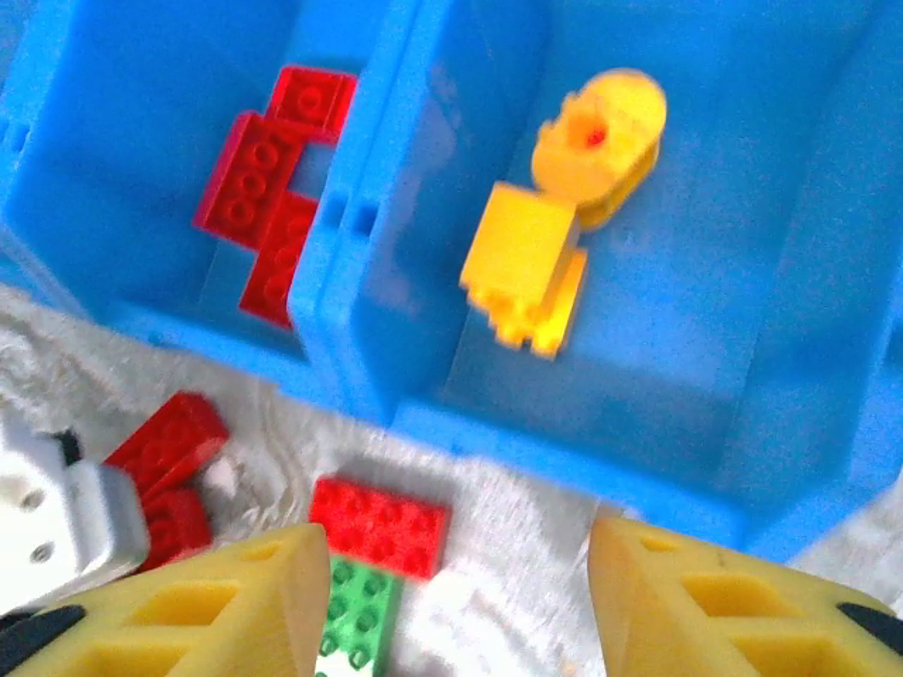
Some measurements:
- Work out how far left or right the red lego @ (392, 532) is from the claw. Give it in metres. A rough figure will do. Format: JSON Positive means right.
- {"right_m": -0.03}
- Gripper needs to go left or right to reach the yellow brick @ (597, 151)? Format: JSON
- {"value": "right"}
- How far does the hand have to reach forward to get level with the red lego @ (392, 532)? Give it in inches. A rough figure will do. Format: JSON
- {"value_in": 5}
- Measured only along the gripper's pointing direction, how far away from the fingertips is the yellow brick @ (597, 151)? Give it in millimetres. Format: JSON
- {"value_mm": 169}
